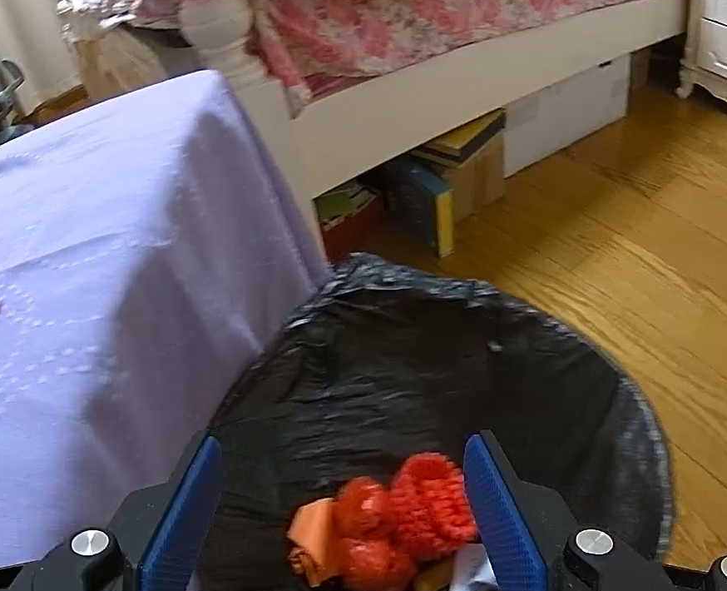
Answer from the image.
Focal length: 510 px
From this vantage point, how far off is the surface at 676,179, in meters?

1.171 m

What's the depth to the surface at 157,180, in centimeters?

25.5 cm

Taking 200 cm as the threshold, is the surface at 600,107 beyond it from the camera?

no

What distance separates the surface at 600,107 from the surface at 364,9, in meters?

0.925 m

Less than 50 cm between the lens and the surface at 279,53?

no

